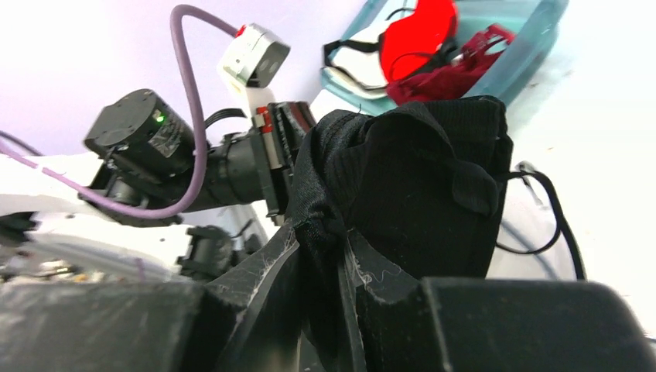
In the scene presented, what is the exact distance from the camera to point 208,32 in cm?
67.0

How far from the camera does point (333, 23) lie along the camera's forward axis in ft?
2.483

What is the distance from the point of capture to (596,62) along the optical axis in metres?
0.349

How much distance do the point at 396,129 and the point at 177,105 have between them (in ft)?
2.169

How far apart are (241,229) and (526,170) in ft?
1.741

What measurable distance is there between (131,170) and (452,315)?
11.28 inches

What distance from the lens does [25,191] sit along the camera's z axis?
13.38 inches

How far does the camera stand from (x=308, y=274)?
11.4cm

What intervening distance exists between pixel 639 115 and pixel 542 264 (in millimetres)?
160

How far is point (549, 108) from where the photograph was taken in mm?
363

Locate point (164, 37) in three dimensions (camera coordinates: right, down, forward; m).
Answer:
(-0.312, -0.286, 0.643)

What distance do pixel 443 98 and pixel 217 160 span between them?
0.871 feet

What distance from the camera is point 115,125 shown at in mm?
246

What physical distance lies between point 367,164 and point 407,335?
0.114 metres

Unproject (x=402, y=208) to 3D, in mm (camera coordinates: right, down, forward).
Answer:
(37, 11, 163)

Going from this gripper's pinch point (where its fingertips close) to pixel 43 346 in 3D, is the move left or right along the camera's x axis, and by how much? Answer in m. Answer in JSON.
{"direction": "left", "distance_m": 0.022}

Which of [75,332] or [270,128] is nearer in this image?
[75,332]

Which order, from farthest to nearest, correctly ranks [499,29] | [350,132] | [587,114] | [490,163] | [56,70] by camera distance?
[56,70] > [499,29] > [587,114] > [490,163] > [350,132]

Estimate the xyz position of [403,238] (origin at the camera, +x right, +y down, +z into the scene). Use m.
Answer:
(0.039, 0.026, 0.166)

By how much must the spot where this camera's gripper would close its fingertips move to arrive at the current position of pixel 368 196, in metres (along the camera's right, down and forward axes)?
(0.022, -0.013, 0.003)

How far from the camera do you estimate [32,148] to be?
2.081 ft

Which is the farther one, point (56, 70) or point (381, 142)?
point (56, 70)

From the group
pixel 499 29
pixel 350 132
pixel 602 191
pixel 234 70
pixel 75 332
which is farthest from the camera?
pixel 499 29

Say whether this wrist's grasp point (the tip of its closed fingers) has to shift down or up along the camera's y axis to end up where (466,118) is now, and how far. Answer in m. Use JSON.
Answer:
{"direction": "up", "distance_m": 0.054}

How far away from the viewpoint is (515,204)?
342 millimetres

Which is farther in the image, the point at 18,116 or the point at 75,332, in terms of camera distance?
the point at 18,116

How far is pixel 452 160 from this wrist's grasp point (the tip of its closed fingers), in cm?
7.8
